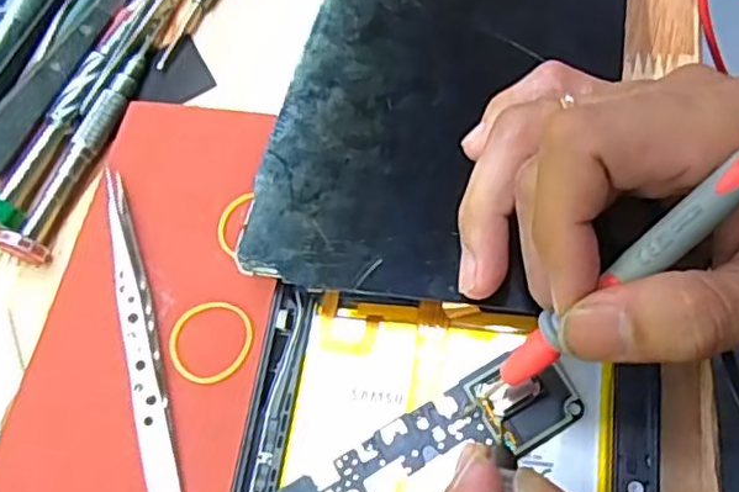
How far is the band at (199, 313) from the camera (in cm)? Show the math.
Endpoints: (167, 342), (253, 342)
Real size ≈ 2.8 cm
Size in pixels = 253 − 167 = 86 px
Focal length ≈ 730 px
Distance from the camera = focal length × real size / size in pixels = 730 × 2.8 / 86 = 23.8 cm
